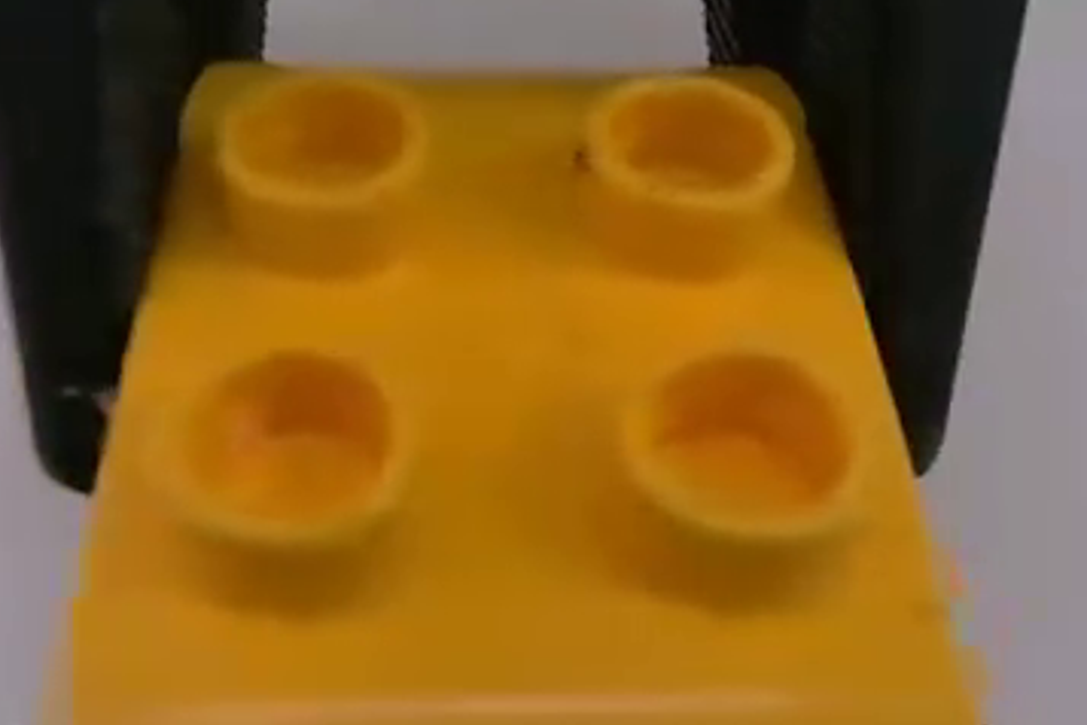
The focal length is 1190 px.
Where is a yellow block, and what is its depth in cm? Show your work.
Position in the image: (516, 720)
Edge pixels: (83, 575), (936, 575)
Apparent span = 936 − 83 = 853 px
True span ≈ 3.4 cm
Distance from the camera = focal length × true span / apparent span = 1190 × 3.4 / 853 = 4.7 cm
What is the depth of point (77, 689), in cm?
4.5
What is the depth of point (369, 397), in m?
0.051
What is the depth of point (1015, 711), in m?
0.108
